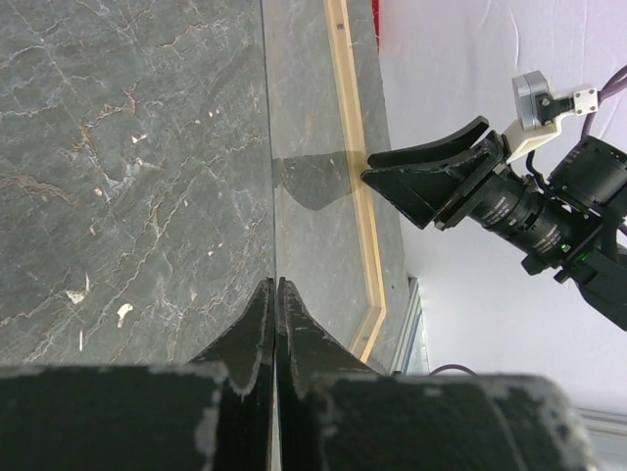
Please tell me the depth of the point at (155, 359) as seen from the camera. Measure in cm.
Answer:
19.3 cm
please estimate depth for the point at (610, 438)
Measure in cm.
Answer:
75.1 cm
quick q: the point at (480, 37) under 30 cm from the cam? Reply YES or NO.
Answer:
NO
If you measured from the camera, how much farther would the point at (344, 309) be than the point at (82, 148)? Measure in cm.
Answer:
27.4 cm
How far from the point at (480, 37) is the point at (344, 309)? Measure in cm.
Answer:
40.2 cm
